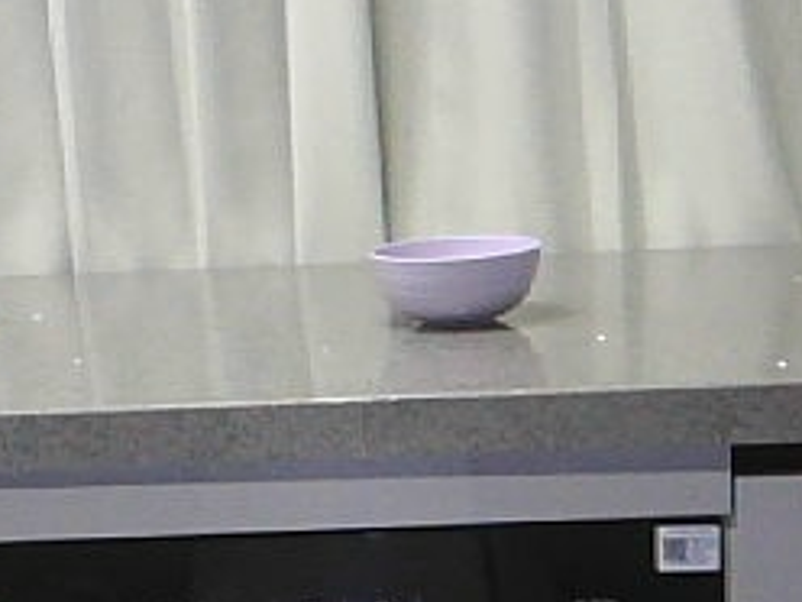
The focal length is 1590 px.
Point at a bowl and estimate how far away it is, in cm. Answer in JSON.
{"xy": [454, 279], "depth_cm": 116.5}
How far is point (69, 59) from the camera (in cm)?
159.3
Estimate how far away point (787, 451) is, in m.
0.938
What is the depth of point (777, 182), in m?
1.489
